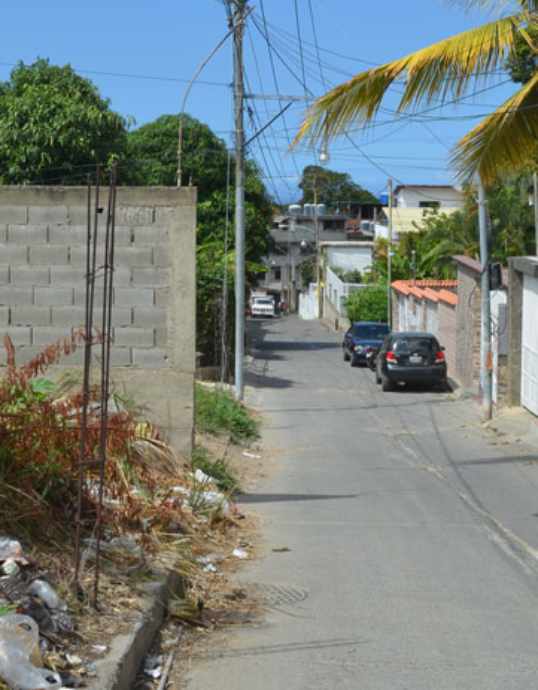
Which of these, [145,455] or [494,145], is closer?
[145,455]

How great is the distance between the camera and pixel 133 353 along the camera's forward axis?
13056mm

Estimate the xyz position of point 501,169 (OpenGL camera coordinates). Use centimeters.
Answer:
(313, 237, -1593)

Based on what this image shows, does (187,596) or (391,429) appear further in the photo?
(391,429)

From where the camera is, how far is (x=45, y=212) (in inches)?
508

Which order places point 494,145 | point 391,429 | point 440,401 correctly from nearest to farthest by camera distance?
point 494,145
point 391,429
point 440,401

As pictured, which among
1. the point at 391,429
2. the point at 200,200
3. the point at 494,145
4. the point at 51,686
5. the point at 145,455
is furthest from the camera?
the point at 200,200

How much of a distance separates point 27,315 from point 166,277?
1.62m

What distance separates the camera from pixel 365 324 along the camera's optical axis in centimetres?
4724

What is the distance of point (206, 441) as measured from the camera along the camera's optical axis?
19338 mm

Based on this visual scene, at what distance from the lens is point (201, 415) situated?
68.6ft

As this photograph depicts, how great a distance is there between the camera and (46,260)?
13.0 m

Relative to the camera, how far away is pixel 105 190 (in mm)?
13552

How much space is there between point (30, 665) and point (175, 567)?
3.49 metres

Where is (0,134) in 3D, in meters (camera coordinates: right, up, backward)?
(-6.70, 5.25, -28.88)

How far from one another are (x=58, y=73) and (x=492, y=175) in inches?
824

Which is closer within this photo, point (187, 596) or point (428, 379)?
point (187, 596)

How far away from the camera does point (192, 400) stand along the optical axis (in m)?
13.0

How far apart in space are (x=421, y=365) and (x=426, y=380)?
61cm

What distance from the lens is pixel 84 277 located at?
12980 mm

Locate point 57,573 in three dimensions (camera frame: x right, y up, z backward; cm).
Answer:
(-138, -149, -761)

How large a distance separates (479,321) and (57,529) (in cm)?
2744

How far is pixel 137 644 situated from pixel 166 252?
265 inches
